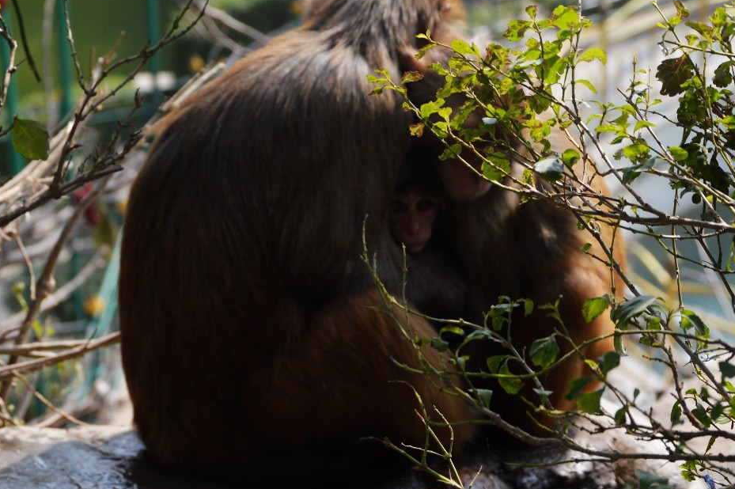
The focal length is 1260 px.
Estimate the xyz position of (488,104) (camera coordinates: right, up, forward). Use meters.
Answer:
(0.26, 0.30, 2.64)

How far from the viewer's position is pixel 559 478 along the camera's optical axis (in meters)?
4.00

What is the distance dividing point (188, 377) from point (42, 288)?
1215mm

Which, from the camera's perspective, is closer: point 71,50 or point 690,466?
point 690,466

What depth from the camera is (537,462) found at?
3.80 m

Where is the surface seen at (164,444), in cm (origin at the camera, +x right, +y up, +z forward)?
(-61, -60, 391)

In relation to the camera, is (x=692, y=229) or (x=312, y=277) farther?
(x=312, y=277)

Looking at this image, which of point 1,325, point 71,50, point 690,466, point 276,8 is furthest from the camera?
point 276,8

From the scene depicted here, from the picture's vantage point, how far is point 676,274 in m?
2.36

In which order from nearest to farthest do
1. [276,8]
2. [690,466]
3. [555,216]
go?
[690,466]
[555,216]
[276,8]

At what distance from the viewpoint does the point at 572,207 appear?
2384 mm

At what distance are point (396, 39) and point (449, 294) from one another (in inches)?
32.7

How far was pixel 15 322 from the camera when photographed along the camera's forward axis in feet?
19.3

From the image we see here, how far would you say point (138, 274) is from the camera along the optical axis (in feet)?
12.3

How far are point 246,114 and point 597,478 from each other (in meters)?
1.59

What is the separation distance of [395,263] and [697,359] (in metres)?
1.74

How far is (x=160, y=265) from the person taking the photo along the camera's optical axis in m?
3.71

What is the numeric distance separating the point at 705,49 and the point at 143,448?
2.50 meters

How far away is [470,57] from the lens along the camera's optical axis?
2879 millimetres

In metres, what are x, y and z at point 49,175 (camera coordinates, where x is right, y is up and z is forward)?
(-1.11, 0.24, 4.44)

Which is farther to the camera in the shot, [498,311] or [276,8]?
[276,8]

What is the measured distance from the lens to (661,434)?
7.47 ft

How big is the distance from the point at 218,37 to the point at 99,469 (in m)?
2.76
